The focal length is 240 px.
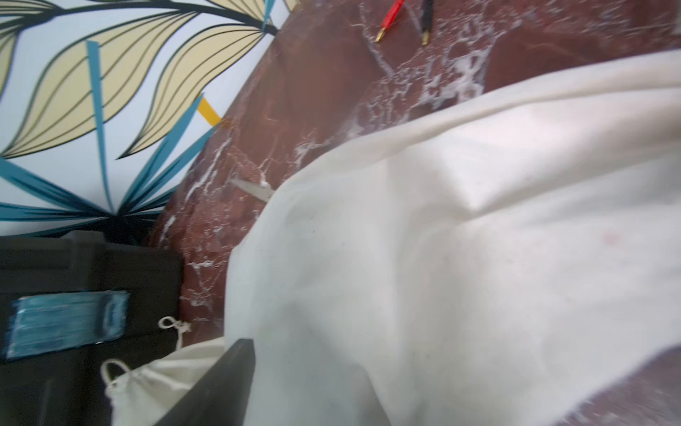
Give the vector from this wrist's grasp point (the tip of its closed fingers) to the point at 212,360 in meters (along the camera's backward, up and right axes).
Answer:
(-0.096, -0.060, -0.102)

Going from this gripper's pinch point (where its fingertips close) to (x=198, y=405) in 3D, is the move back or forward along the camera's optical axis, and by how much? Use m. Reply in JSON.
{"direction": "back", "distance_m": 0.033}

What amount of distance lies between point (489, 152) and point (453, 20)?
0.14 meters

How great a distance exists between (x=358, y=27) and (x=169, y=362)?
0.35 metres

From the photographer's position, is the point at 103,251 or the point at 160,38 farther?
the point at 160,38

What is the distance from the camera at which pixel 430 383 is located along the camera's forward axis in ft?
0.45

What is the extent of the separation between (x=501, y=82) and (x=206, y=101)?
0.36m

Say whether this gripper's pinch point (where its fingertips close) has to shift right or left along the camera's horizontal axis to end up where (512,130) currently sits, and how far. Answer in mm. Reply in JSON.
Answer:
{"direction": "right", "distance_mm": 106}

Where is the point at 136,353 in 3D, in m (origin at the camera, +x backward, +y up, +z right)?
(-0.262, -0.146, -0.225)

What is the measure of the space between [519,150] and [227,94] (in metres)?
0.38

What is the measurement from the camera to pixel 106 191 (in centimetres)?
34.1

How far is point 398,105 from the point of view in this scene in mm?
223

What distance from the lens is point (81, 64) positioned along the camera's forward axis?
0.844ft

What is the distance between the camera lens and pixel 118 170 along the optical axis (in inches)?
13.18

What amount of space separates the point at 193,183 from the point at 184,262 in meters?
0.11

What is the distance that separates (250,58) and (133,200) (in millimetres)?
271

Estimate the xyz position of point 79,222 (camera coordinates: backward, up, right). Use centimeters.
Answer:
(-34.4, -1.3, -37.7)

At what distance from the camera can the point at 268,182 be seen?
28.8cm

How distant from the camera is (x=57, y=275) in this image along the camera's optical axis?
22.5cm

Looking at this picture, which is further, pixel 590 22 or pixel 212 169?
pixel 212 169

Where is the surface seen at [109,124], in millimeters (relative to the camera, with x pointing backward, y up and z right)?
(-300, 103, -291)

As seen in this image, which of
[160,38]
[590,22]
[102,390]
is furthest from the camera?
[160,38]

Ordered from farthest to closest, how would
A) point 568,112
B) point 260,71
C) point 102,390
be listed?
point 260,71 > point 102,390 > point 568,112

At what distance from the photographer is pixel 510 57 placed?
0.601 feet

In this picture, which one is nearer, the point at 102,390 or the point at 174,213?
the point at 102,390

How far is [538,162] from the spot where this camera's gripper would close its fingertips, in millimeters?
143

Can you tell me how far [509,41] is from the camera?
0.610 ft
